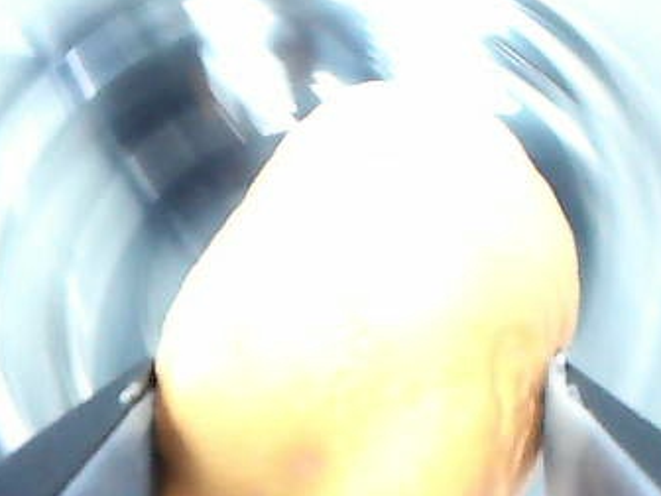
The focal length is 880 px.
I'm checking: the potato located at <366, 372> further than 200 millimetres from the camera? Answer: No.
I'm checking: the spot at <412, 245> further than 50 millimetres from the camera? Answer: Yes.
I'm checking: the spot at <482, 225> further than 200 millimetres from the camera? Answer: No.
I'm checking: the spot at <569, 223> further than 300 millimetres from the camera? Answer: Yes.
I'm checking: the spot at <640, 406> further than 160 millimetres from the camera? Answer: Yes.
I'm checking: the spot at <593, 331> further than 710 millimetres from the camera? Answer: No.
